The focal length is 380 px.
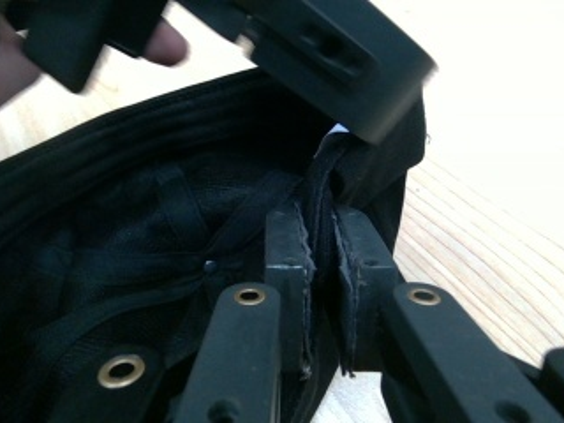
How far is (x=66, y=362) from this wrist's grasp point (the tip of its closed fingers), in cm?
10.6

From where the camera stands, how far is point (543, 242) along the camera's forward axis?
0.20 metres

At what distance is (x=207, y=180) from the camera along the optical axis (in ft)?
0.63

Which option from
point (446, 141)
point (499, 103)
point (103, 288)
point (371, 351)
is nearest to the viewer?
point (371, 351)

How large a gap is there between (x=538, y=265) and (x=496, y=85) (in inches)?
6.63

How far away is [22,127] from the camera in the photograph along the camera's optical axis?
25.1 cm

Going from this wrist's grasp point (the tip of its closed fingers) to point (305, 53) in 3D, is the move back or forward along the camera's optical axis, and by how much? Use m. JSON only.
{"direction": "back", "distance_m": 0.047}

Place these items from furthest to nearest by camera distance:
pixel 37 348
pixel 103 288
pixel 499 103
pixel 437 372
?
pixel 499 103 > pixel 103 288 > pixel 37 348 > pixel 437 372

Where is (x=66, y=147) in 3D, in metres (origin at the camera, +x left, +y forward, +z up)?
(0.096, 0.169, 0.029)

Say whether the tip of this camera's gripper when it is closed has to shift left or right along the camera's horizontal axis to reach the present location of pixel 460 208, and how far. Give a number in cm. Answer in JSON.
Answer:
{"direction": "right", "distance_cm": 9.2}

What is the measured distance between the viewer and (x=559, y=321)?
17.2 centimetres

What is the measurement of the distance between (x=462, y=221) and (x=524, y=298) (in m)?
0.05

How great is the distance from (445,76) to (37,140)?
0.30 m

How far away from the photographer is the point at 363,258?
3.00 inches

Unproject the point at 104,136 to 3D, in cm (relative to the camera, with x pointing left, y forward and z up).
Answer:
(8.1, 17.5, 3.4)

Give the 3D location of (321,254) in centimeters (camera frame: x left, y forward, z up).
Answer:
(-0.9, 9.0, -1.0)

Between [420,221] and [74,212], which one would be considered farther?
[420,221]

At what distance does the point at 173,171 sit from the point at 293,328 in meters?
0.14

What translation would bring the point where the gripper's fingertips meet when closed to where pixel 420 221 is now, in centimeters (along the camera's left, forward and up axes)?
(-6.7, 9.6, 0.1)

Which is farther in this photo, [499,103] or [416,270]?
[499,103]

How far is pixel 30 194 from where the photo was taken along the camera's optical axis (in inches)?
6.67

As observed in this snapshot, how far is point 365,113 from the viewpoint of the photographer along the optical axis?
0.07 m

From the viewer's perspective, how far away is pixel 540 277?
0.19 metres

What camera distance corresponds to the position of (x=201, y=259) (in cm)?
18.2

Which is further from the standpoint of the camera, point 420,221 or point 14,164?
point 420,221

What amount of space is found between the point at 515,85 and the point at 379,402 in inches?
10.64

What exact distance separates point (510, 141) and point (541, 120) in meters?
0.04
